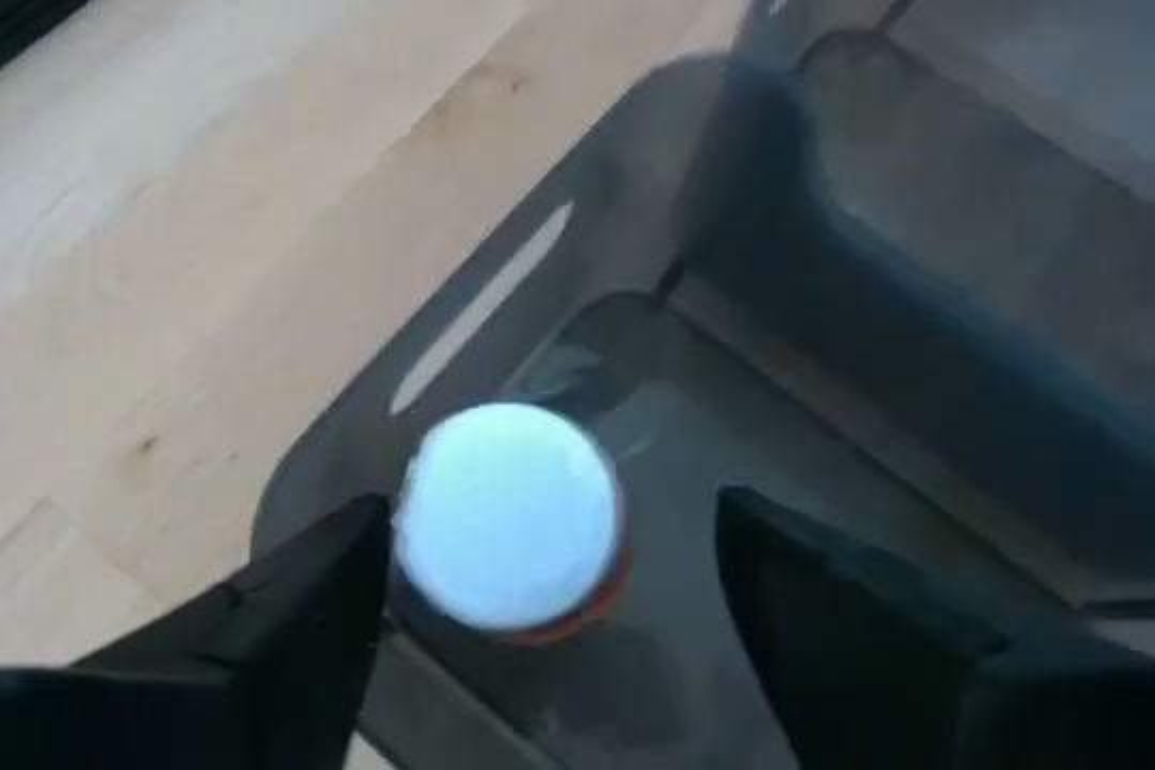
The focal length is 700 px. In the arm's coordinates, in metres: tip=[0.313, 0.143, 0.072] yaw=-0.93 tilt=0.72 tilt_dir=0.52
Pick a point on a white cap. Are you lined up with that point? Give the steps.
White cap: at (439, 537)
Going straight down, the gripper lands at: (548, 514)
Offset right in the picture: about -0.017 m
Offset up in the picture: about -0.005 m
Picture right, in the arm's axes = (cos(yaw), sin(yaw)) = (cos(-0.93), sin(-0.93)) = (0.598, -0.802)
Picture up, in the arm's axes = (-sin(yaw), cos(yaw)) = (0.802, 0.598)
Move = offset right * picture right + offset up * picture up = -0.017 * (0.598, -0.802) + (-0.005) * (0.802, 0.598) = (-0.014, 0.011) m
Goal = tip + move = (0.313, 0.143) + (-0.014, 0.011) = (0.299, 0.154) m
Length of the move = sqrt((-0.014)^2 + 0.011^2) = 0.018 m
Lined up (within 0.02 m)? 0.018 < 0.02, so yes
